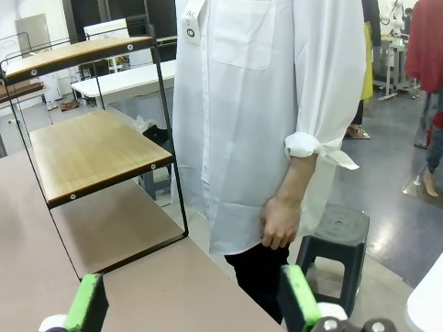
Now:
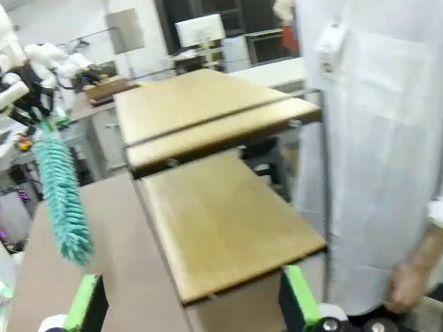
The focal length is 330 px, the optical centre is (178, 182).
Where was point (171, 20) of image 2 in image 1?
[79, 25]
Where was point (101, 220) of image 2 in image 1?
out of view
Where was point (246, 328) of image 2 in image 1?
[119, 253]
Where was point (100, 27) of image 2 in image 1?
[10, 32]
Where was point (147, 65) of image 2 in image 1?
hidden
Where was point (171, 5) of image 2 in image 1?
[80, 10]
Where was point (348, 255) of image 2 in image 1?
[219, 197]
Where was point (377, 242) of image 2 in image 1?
[241, 179]
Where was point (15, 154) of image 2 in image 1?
out of view
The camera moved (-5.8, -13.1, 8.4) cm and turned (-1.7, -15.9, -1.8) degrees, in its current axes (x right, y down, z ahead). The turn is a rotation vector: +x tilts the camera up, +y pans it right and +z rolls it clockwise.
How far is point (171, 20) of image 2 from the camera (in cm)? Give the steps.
Match in image 1: (79, 25)
Lens distortion: too large to triangulate
Depth ≈ 611.6 cm
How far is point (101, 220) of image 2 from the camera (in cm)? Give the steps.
Match in image 1: out of view, so can't triangulate
Depth ≈ 91.0 cm
